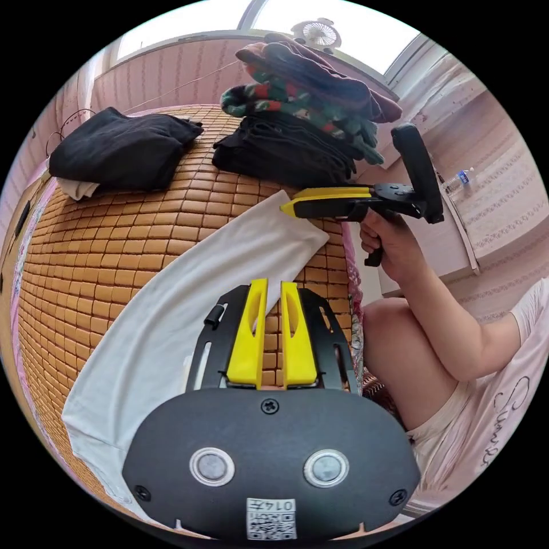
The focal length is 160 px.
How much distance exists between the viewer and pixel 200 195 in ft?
0.455

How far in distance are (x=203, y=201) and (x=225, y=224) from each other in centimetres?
3.7

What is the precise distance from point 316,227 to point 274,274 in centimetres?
7.2

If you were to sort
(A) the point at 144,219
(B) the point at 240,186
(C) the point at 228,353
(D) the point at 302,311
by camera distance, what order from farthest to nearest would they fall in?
(B) the point at 240,186 > (A) the point at 144,219 > (D) the point at 302,311 > (C) the point at 228,353

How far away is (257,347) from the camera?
7.2cm

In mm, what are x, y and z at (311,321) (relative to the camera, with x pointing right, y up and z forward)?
(19, -23, 86)

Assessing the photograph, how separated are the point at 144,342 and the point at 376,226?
220mm

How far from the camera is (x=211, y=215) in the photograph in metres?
0.135

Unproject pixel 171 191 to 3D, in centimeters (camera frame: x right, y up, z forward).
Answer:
(-11.0, 9.2, 13.3)

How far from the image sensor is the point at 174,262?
11.3 cm

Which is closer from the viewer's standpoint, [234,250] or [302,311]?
[302,311]

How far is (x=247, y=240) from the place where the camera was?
0.136m

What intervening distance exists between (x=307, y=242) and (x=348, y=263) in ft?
0.159

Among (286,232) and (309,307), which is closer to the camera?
(309,307)

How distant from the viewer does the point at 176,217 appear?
4.99 inches

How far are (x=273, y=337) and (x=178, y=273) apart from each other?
0.089m

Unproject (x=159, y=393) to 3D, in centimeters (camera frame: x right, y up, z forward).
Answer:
(-8.8, -8.5, 8.2)

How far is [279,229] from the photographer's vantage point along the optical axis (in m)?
0.148

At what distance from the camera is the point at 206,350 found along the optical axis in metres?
0.069

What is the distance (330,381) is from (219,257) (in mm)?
114

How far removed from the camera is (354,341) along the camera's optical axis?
0.133 metres

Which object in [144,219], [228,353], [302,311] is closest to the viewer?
[228,353]
